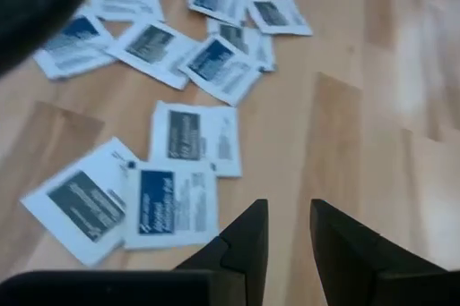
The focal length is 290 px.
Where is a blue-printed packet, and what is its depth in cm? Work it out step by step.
Location: (171, 219)
Endpoints: (126, 205), (217, 203)
Apparent span = √((217 − 126)² + (205 − 203)²) = 91 px
True span ≈ 4.9 cm
Depth = focal length × true span ÷ apparent span = 290 × 4.9 ÷ 91 = 15.6 cm
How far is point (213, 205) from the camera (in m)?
0.172
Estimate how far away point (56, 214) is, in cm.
14.4
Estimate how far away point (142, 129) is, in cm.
18.0
